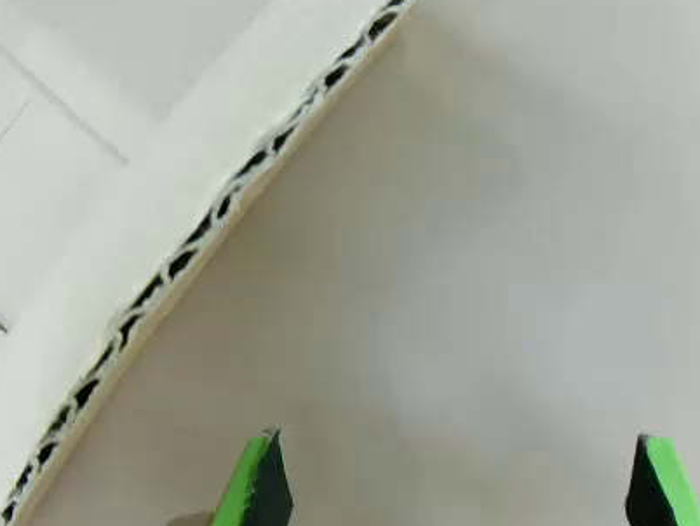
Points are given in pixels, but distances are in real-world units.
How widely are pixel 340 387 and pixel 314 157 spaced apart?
0.096m

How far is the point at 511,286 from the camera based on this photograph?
25.5cm

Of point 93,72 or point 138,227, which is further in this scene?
point 93,72

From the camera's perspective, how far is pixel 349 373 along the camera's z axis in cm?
25.0

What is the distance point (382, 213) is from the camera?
0.856 ft

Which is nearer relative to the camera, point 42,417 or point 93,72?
point 42,417

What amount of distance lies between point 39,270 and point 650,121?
28.7 cm

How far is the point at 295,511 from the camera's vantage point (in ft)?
0.791

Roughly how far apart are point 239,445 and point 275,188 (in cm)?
10.6

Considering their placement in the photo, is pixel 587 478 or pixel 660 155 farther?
pixel 660 155

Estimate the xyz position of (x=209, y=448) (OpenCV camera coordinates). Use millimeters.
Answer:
(-58, 74, 246)

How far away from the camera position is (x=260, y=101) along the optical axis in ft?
0.470

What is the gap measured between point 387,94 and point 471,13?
5.9 centimetres

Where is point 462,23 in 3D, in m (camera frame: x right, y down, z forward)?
(0.050, -0.111, 0.276)

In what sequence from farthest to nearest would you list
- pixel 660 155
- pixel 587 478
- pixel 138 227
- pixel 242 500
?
pixel 660 155 > pixel 587 478 > pixel 138 227 > pixel 242 500

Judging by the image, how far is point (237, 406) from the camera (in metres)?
0.248

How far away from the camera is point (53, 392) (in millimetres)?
125

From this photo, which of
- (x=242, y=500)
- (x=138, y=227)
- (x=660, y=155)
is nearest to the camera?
(x=242, y=500)

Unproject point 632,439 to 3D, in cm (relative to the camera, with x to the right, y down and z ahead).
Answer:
(11.9, 7.6, 24.4)

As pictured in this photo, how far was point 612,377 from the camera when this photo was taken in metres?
0.248

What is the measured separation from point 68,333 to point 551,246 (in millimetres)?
197

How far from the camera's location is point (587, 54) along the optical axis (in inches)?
10.75

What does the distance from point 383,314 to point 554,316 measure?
7.1 centimetres
